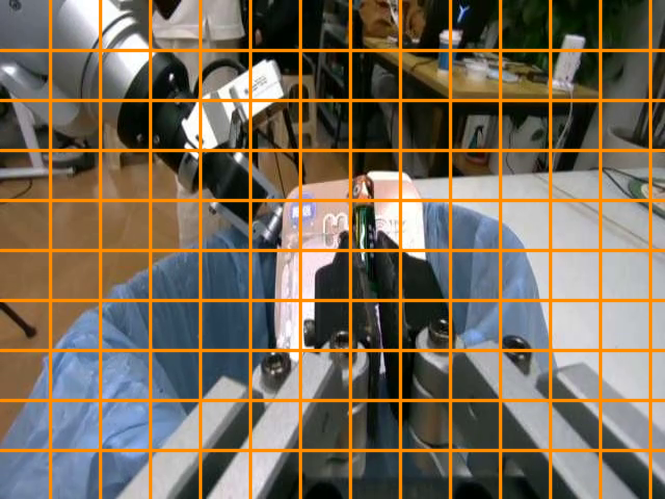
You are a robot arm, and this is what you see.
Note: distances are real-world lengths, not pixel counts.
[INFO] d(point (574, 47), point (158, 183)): 2.37 metres.
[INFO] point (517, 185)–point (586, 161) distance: 2.46 metres.
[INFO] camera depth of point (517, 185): 0.65 metres.
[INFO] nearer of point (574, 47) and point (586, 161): Point (574, 47).
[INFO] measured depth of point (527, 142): 2.49 metres.
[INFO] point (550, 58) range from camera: 2.18 metres.
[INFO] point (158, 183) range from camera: 2.28 metres.
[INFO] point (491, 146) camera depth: 2.74 metres.
